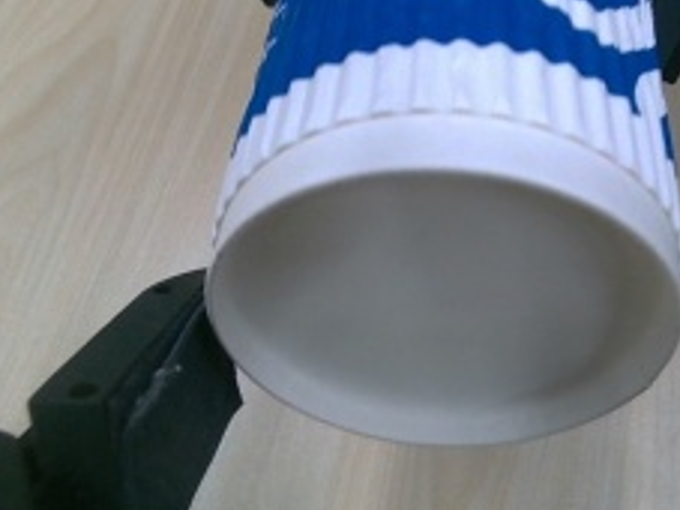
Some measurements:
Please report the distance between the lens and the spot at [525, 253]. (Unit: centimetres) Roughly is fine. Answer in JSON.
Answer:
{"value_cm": 7}
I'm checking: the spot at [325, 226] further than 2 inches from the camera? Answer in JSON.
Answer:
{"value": true}
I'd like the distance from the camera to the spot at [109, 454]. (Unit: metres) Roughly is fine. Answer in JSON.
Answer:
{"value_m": 0.07}
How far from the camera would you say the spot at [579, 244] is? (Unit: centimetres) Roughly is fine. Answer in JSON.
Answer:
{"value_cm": 7}
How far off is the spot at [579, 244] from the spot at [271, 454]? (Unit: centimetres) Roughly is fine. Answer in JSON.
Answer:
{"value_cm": 15}
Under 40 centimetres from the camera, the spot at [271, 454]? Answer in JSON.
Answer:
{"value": true}
